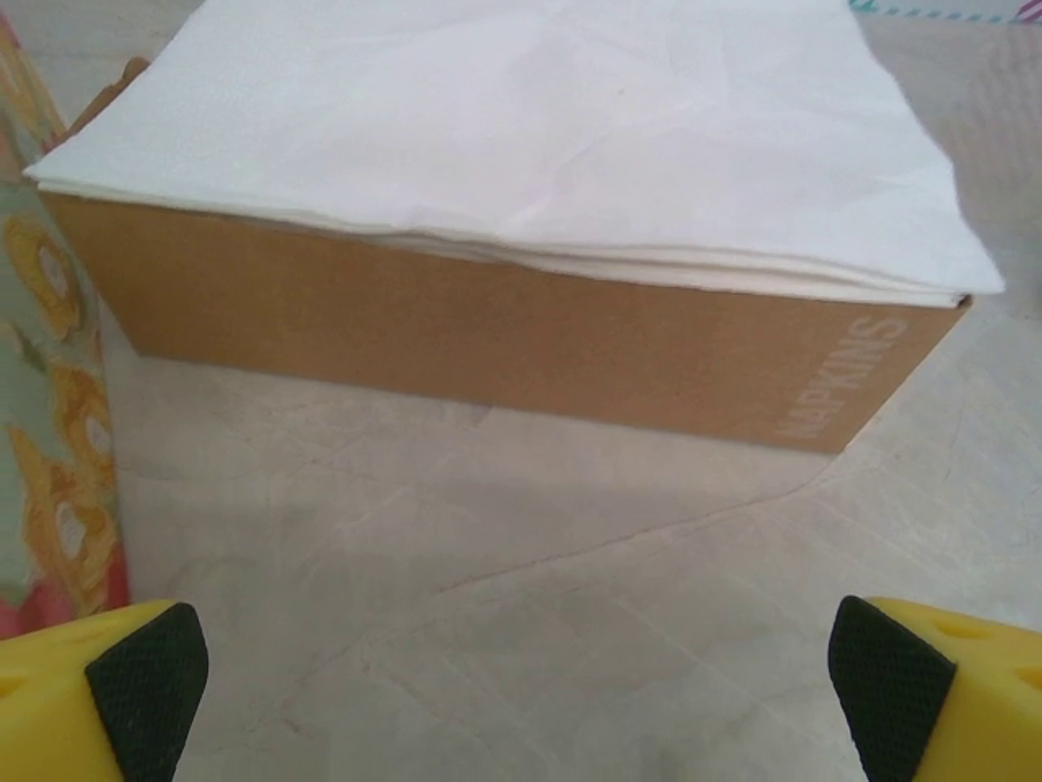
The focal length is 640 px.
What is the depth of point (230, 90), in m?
0.157
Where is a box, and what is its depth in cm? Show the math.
Pixel: (490, 334)
Edges: (96, 284), (907, 376)
Size in pixels = sqrt((907 - 96)^2 + (376 - 284)^2) = 816 px
True size: about 19.7 cm
Depth = focal length * true size / size in pixels = 640 * 19.7 / 816 = 15.5 cm
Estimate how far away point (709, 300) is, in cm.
13.6
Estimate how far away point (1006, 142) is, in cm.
28.1
